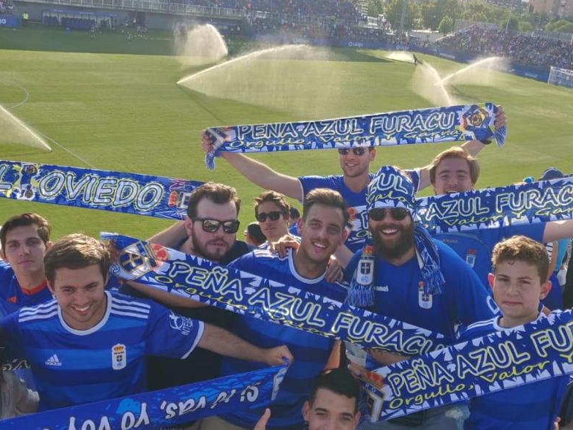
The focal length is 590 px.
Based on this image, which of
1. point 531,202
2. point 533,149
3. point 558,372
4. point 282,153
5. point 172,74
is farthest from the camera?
point 172,74

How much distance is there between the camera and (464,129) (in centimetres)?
604

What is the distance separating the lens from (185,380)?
13.4 feet

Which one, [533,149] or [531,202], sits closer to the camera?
[531,202]

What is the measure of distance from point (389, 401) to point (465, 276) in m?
1.00

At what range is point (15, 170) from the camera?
6.12 meters

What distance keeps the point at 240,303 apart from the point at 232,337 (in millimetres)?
232

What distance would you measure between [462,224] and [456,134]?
1317 mm

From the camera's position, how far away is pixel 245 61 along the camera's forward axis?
41.3 m

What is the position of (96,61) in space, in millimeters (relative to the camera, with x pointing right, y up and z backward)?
(-10534, 8597, -33815)

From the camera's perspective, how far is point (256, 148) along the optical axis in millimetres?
6302

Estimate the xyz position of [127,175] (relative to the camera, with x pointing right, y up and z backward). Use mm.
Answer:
(-1616, 400, -6165)

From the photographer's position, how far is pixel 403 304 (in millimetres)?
4094

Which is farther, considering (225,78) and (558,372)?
(225,78)

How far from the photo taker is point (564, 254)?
7.46 m

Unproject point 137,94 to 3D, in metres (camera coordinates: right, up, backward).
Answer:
(-6.63, 5.39, -26.99)

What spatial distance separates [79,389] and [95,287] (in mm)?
650

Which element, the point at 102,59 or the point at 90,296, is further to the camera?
the point at 102,59

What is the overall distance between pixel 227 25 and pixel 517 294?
56363 mm

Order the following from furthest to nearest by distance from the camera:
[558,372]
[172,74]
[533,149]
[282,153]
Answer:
[172,74], [533,149], [282,153], [558,372]

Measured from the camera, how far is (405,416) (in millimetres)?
3988

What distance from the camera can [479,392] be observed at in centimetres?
368

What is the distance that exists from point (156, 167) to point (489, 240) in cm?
1387
